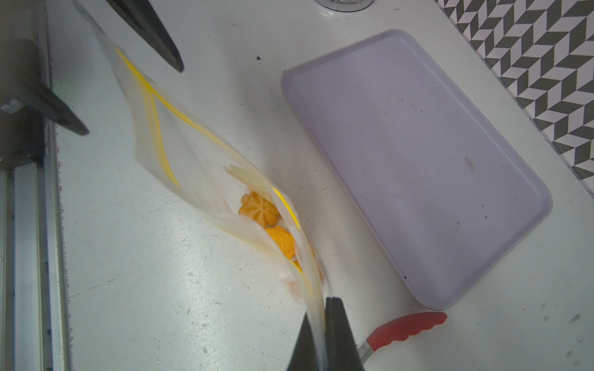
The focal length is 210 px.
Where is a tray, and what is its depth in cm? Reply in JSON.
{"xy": [417, 160], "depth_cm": 32.1}
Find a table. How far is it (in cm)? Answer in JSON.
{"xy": [160, 289], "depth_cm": 22.9}
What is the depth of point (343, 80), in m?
0.36
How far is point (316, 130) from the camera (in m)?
0.32
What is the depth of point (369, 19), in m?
0.43
